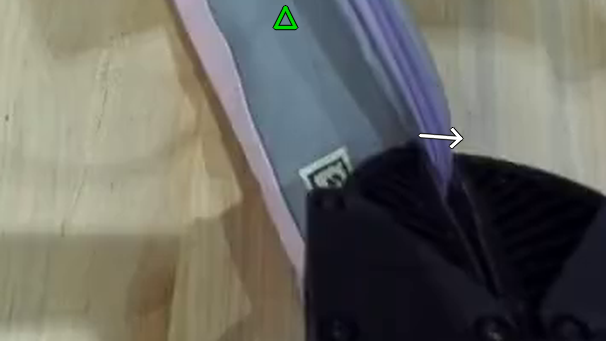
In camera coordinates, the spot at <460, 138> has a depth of 33 cm.
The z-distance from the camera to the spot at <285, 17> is 22 cm.
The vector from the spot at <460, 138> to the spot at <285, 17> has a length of 15 cm.
